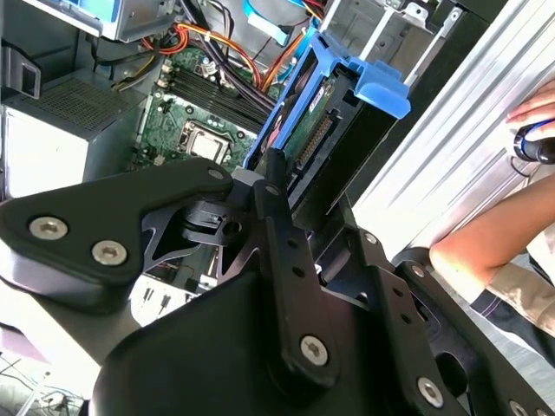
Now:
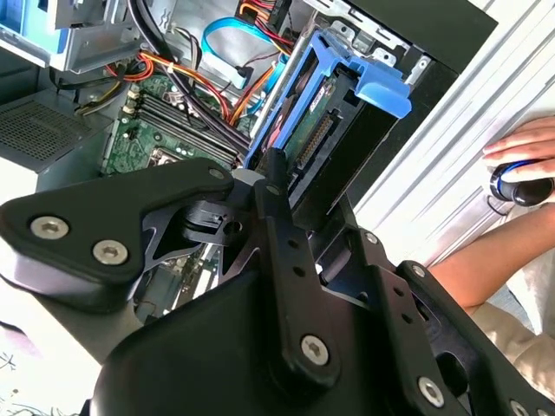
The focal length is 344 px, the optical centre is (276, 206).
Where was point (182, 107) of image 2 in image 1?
[213, 79]
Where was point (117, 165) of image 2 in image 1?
[151, 139]
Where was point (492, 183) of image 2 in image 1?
[515, 144]
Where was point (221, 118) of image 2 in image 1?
[253, 85]
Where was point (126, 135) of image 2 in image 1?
[160, 109]
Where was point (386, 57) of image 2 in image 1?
[418, 12]
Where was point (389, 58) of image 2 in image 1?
[422, 12]
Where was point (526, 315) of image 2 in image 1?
[549, 277]
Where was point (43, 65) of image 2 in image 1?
[97, 34]
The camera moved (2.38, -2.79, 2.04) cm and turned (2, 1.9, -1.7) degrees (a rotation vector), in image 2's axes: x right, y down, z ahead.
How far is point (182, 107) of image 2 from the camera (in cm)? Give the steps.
In image 1: (213, 79)
Lens distortion: small
Without the rotation = (213, 79) rotated by (-2, -1.9, 1.7) degrees = (206, 90)
Shift in x = 206 − 182 = 24 px
Pixels from centre = 206 − 276 = -70 px
Depth = (focal length × move right − pixels from centre × move ahead) ÷ shift = (344 × 2.38 − (-70) × 2.04) ÷ 24 = (818.72 − (-142.8)) ÷ 24 = 961.52 ÷ 24 = 40.1 cm
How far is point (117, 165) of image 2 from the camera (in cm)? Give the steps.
In image 1: (151, 139)
Lens distortion: small
Without the rotation = (151, 139) rotated by (-2, -1.9, 1.7) degrees = (141, 147)
Shift in x = 141 − 117 = 24 px
Pixels from centre = 141 − 276 = -135 px
Depth = (focal length × move right − pixels from centre × move ahead) ÷ shift = (344 × 2.38 − (-135) × 2.04) ÷ 24 = (818.72 − (-275.4)) ÷ 24 = 1094.12 ÷ 24 = 45.6 cm
